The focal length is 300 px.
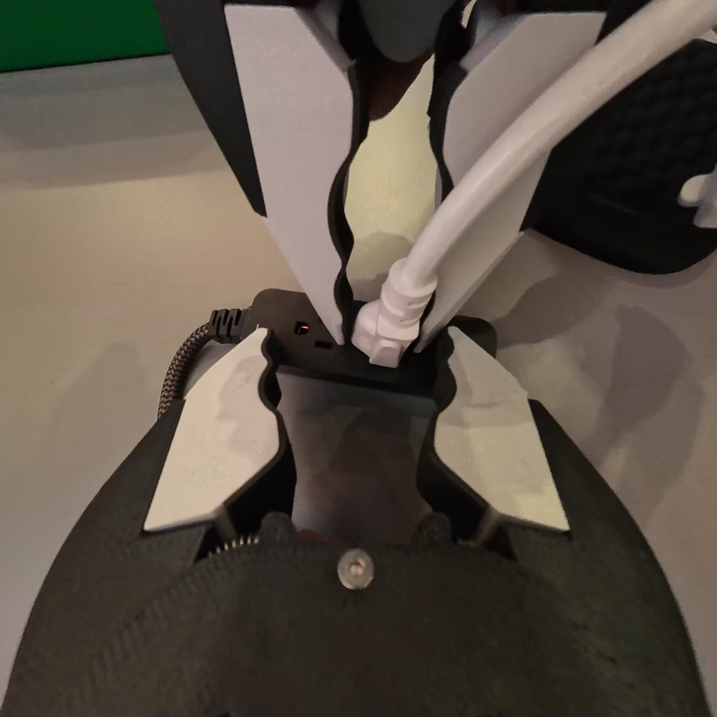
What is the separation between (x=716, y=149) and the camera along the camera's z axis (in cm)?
17.3

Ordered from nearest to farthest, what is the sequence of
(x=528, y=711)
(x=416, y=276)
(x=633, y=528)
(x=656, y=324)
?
(x=528, y=711)
(x=633, y=528)
(x=416, y=276)
(x=656, y=324)

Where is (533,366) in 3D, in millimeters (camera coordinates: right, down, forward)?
(93, 4, 160)

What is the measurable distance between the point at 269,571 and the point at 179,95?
0.314 m

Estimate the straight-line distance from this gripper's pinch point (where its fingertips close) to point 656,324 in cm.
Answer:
16.4

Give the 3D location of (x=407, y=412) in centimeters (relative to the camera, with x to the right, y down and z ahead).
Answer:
(2.5, 2.8, 15.5)

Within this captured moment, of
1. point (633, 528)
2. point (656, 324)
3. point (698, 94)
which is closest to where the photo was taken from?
point (633, 528)

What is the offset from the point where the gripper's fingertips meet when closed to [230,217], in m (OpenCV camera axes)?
(-0.082, -0.080, 0.050)

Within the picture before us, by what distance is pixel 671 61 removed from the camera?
0.636 ft

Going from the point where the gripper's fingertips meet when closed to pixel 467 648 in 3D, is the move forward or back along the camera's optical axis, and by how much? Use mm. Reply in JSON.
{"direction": "back", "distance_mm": 102}

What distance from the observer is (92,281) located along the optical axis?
0.594 ft

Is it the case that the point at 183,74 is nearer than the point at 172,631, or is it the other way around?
the point at 172,631

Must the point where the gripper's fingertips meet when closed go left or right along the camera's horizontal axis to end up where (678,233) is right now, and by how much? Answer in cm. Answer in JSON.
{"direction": "right", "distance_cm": 17.0}

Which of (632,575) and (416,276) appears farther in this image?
(416,276)

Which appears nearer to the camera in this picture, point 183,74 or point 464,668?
point 464,668

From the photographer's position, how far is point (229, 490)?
64 mm

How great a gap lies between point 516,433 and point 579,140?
0.226 ft

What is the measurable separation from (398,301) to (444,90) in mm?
49

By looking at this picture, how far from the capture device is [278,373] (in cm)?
16.2

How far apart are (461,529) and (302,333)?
0.106m

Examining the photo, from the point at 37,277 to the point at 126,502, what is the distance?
20.6 centimetres

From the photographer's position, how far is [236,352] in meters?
0.109

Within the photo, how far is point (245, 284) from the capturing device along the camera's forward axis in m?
0.179

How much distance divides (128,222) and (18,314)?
0.270 feet

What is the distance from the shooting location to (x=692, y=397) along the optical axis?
0.153 metres

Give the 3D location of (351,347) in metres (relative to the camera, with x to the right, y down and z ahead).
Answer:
(-0.003, -0.005, 0.139)

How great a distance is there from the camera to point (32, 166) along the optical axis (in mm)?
209
